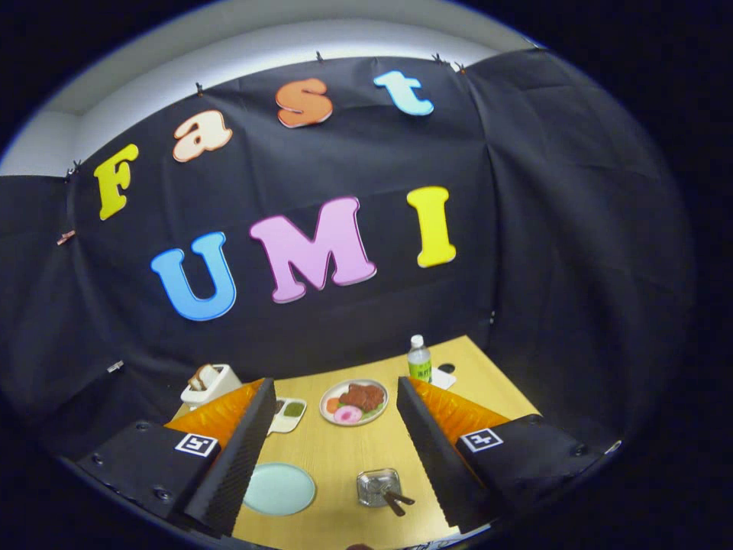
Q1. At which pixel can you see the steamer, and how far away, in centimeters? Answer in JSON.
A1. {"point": null, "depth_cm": null}

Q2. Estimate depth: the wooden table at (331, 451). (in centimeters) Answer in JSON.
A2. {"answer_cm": 44.1}

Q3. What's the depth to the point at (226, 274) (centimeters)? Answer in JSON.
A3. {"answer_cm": 71.1}

